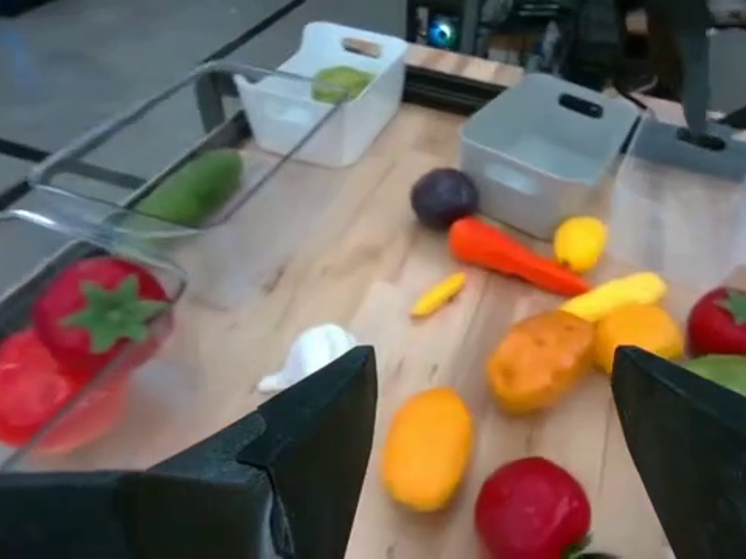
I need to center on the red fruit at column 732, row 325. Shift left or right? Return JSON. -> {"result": "right"}
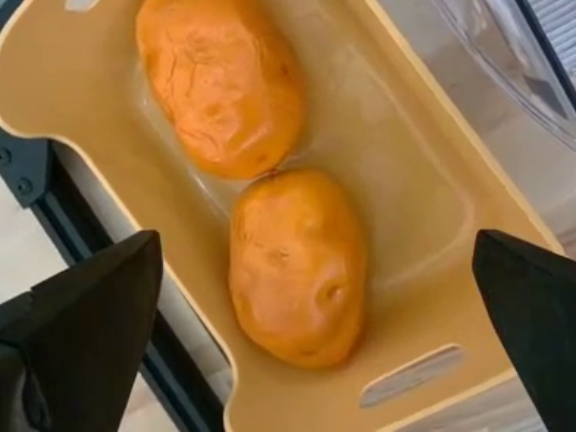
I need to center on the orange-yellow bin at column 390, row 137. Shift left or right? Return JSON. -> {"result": "right"}
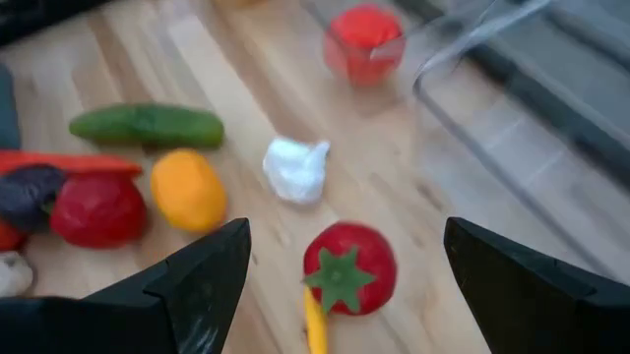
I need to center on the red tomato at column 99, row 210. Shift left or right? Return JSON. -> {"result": "left"}
